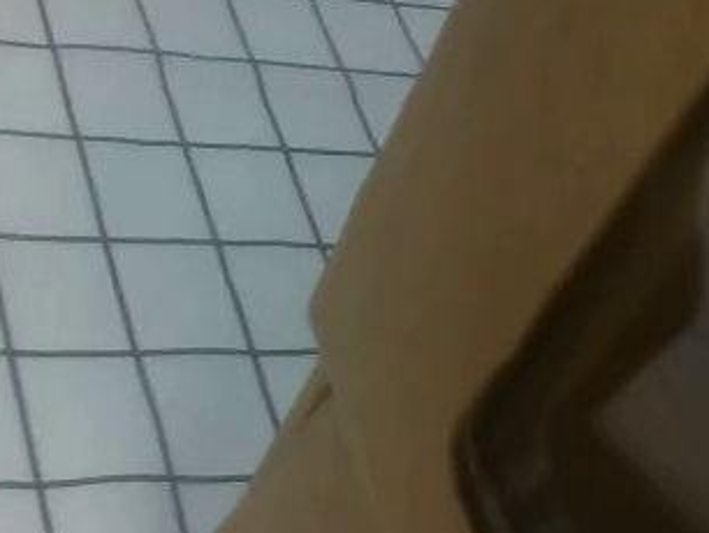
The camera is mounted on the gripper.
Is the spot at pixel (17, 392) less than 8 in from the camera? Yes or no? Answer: no
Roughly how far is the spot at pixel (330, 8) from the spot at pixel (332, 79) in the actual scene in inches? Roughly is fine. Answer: About 2 in, straight-line.
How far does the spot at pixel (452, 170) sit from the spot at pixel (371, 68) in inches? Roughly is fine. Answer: Just about 15 in.
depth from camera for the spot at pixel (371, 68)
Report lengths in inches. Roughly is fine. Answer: Around 23 in.
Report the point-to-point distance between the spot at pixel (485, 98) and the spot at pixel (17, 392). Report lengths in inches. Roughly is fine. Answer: Approximately 10 in.
